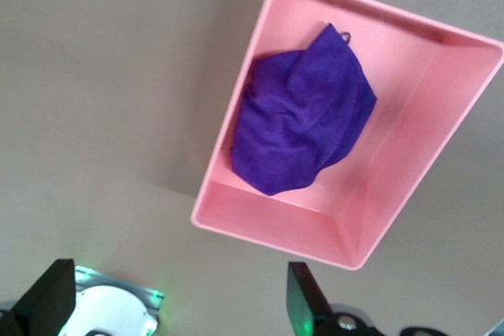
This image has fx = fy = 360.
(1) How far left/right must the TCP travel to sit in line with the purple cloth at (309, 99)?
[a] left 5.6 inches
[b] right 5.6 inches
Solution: b
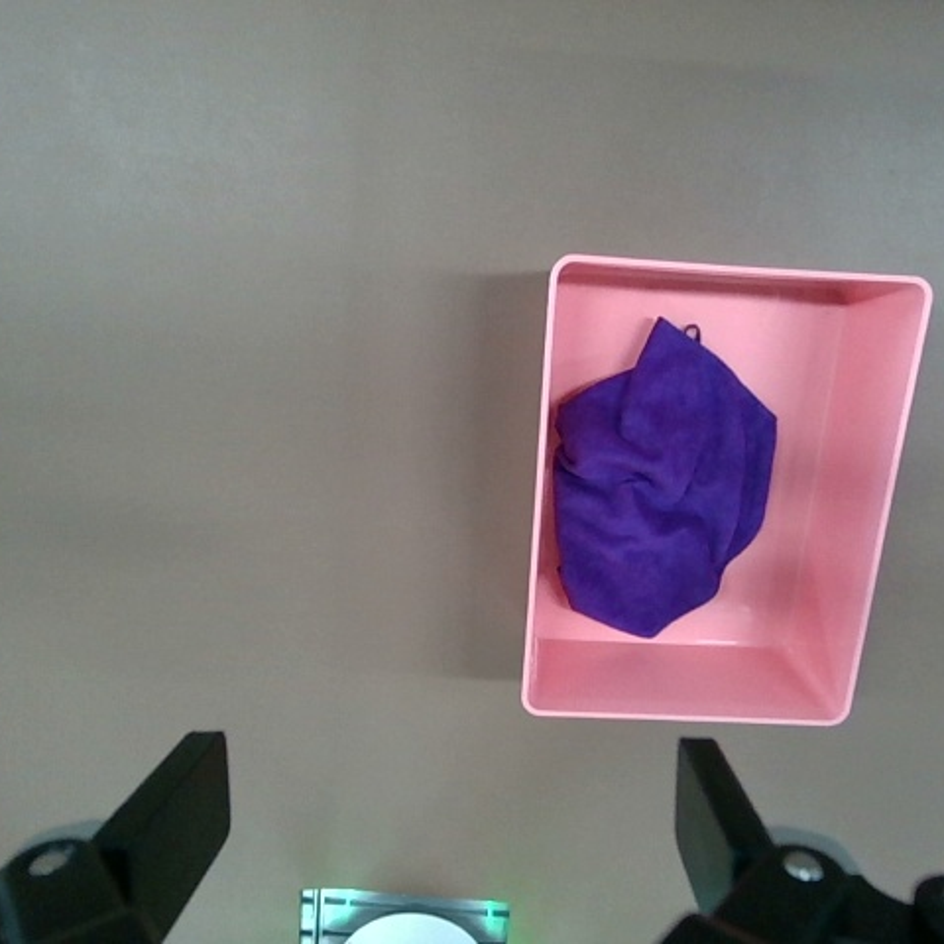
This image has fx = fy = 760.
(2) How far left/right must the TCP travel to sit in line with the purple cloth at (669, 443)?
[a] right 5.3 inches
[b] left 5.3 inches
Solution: a
